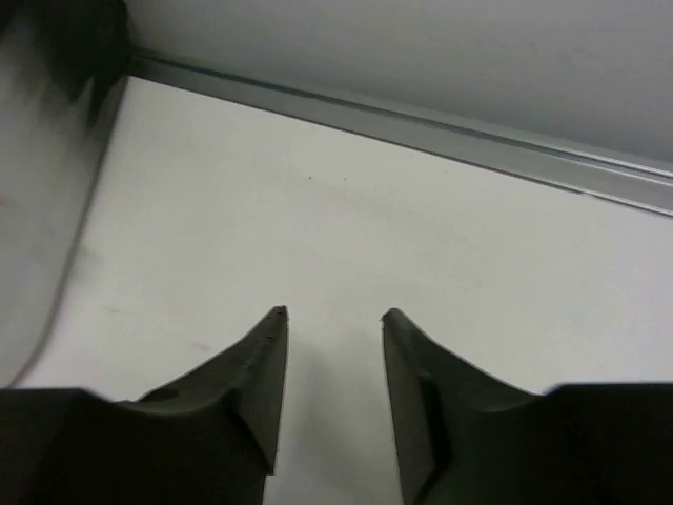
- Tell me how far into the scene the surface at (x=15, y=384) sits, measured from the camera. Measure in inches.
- 8.5 in
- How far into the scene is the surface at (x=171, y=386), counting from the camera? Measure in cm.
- 8.1 cm
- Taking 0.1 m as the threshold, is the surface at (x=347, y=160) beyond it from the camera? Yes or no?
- yes
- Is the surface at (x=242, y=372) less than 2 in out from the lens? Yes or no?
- no
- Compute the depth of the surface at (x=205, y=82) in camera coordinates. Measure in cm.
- 35.4 cm
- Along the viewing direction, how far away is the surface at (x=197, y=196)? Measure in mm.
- 270 mm
